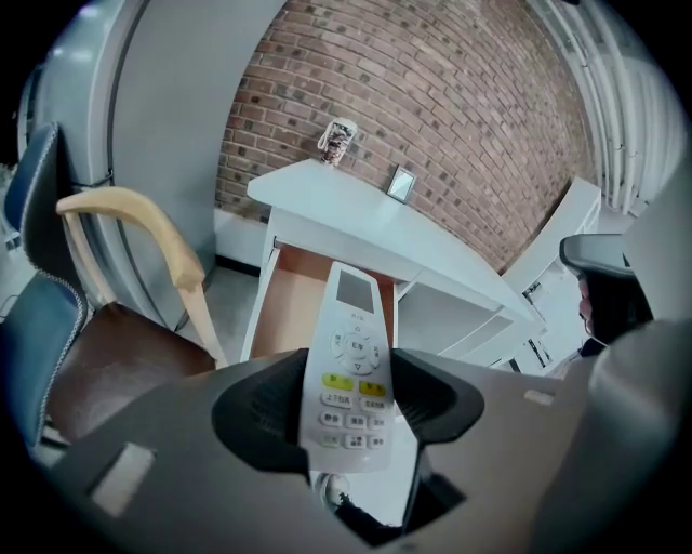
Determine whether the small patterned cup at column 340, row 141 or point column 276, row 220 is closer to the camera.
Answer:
Point column 276, row 220.
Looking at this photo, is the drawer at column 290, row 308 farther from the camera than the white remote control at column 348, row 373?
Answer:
Yep.
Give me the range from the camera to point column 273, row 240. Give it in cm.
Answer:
Approximately 28.0 centimeters.
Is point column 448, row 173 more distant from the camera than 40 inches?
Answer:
Nope.
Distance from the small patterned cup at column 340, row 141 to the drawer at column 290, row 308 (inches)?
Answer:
Approximately 22.8 inches.
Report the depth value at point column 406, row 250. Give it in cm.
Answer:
Approximately 23.8 centimeters.
